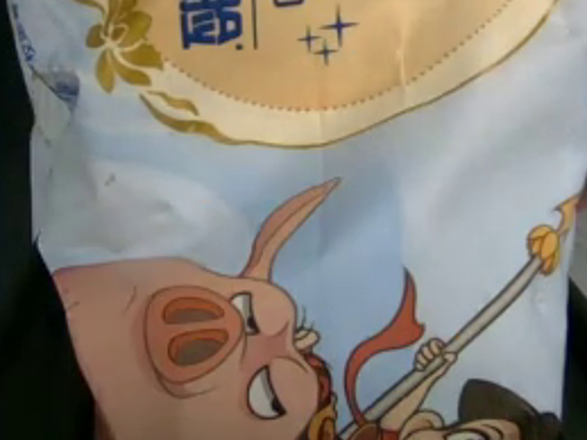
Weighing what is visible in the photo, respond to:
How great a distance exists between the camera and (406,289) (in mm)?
88

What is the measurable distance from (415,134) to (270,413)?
36mm

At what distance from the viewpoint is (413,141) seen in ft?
0.283

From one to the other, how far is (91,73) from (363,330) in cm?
4.4

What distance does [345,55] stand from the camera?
0.277 ft

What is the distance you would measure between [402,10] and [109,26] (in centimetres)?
3.3

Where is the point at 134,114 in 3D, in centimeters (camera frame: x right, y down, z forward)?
(-1.9, -1.2, 8.5)

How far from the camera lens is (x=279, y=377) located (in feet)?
0.285

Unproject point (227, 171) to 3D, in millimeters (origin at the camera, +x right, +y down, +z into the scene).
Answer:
(-8, -6, 85)

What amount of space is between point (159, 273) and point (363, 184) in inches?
1.01

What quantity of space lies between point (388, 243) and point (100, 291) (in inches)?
1.34

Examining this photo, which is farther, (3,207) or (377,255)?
(3,207)

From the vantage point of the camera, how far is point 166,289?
0.283 ft

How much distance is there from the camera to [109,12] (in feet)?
0.278

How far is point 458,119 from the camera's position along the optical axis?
0.087 meters

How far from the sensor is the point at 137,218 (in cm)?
8.6

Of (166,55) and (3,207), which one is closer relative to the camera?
(166,55)

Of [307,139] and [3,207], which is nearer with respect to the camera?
[307,139]

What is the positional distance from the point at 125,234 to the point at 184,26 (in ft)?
0.081

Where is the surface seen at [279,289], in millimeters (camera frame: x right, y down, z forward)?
(-2, 8, 87)

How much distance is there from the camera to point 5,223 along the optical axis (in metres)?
0.341
